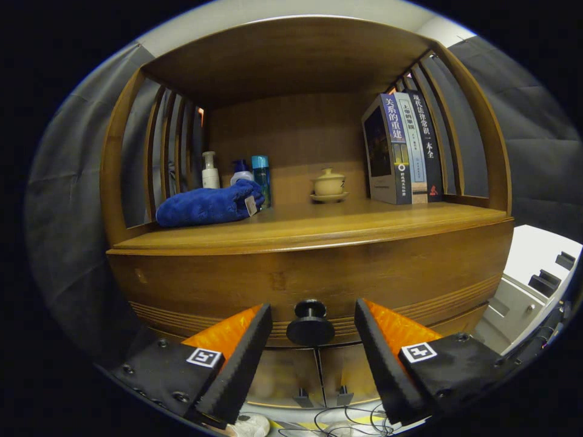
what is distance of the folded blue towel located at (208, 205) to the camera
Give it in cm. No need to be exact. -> 29 centimetres
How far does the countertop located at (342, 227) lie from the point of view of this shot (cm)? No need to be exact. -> 19 centimetres
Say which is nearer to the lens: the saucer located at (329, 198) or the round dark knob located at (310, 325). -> the round dark knob
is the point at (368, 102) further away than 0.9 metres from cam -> no
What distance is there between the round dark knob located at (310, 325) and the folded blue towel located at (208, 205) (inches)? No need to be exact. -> 10 inches
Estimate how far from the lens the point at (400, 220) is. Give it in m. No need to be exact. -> 0.19 metres
